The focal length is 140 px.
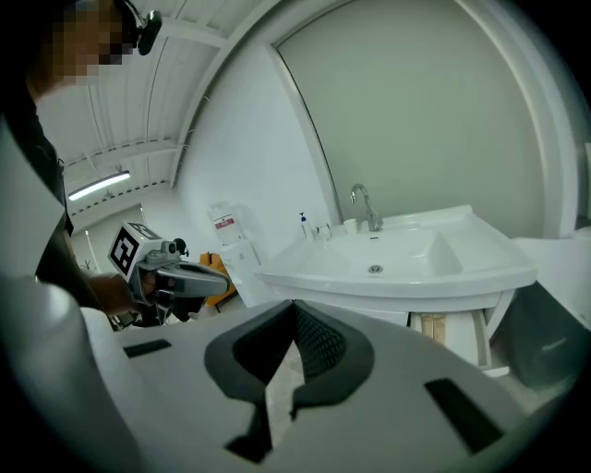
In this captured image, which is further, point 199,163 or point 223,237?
point 199,163

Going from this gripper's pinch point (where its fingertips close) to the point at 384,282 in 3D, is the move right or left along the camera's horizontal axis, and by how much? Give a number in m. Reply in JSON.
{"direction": "right", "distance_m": 0.230}

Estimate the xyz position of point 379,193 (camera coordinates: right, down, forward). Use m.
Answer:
(0.524, -0.245, 0.787)

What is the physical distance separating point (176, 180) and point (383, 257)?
433.7cm

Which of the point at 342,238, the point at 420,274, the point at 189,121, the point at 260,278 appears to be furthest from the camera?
the point at 189,121

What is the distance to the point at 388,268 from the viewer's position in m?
0.56

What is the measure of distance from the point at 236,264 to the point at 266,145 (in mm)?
1145

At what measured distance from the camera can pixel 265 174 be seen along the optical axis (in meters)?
1.07

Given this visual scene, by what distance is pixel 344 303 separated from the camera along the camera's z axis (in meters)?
0.44

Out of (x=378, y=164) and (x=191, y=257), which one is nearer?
(x=378, y=164)

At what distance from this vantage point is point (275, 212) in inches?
45.15

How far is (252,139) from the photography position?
1014mm

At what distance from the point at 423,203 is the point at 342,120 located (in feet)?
2.38

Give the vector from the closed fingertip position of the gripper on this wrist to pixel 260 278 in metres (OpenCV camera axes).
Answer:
(-0.166, 0.175, 0.555)

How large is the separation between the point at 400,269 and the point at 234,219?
148.1 cm

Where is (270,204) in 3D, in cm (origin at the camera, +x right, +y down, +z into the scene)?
(-21.6, -23.5, 115.4)

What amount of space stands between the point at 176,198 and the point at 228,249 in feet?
10.24

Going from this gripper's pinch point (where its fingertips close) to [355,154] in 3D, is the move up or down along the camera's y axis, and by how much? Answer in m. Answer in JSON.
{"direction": "up", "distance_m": 0.551}

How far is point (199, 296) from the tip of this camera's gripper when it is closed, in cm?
14.2

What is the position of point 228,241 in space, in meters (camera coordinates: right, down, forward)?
(-0.717, 0.097, 1.404)

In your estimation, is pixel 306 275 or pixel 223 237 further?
pixel 223 237

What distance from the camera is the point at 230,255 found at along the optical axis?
1326mm

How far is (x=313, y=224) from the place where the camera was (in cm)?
97.3

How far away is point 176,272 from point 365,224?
0.83 m

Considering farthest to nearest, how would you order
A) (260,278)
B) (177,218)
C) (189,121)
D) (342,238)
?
(177,218)
(189,121)
(342,238)
(260,278)

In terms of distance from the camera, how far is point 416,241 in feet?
1.70

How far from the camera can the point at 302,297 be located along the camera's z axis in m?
0.56
